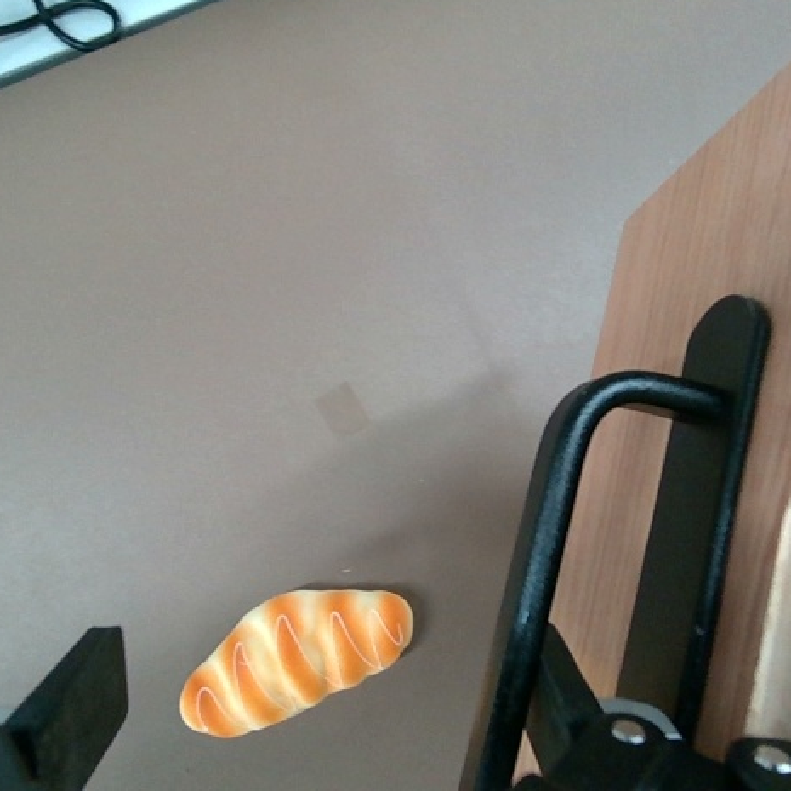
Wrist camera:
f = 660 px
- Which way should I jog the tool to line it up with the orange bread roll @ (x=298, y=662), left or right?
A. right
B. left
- B
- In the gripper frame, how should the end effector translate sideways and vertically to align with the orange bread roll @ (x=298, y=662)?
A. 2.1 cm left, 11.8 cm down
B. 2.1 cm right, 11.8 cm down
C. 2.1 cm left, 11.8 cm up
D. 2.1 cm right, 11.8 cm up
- A
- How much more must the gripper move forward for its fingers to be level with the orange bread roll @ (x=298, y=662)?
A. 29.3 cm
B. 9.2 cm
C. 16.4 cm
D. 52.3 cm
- C
